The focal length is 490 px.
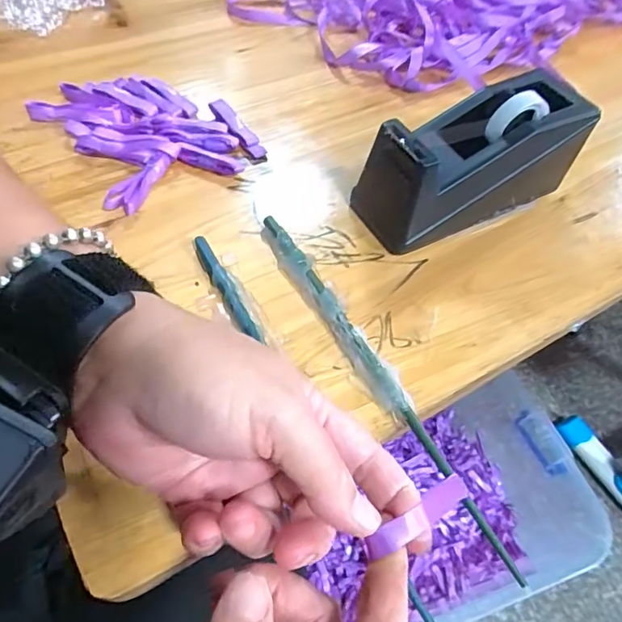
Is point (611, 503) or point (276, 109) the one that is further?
point (611, 503)

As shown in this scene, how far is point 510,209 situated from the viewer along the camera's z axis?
346 millimetres

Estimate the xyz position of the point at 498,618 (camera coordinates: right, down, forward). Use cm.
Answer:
(32.1, 52.6, 83.1)

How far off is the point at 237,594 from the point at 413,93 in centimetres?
40.6

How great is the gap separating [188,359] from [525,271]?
0.244 m

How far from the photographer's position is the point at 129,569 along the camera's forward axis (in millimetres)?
205

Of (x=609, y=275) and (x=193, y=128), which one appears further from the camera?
(x=193, y=128)

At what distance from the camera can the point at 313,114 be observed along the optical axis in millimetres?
394

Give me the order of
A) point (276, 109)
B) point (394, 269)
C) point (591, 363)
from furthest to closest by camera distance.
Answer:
1. point (591, 363)
2. point (276, 109)
3. point (394, 269)

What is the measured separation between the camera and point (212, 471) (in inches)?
8.14

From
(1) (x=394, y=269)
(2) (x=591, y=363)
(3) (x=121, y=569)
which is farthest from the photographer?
(2) (x=591, y=363)

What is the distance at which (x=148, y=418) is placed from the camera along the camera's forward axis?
165mm

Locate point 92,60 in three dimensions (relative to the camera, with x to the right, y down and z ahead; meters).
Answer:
(-0.189, -0.216, 0.419)

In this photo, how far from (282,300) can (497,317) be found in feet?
0.432

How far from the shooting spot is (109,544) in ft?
0.688

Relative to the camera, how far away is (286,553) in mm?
174

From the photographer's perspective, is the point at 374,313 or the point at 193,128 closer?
the point at 374,313

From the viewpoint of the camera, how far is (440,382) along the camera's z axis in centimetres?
27.0

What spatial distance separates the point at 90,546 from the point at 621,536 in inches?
40.74

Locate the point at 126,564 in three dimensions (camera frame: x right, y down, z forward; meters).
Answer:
(-0.079, 0.108, 0.206)

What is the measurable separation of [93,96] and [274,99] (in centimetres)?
14.1

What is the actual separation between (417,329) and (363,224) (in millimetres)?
85

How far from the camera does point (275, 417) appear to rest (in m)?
0.165
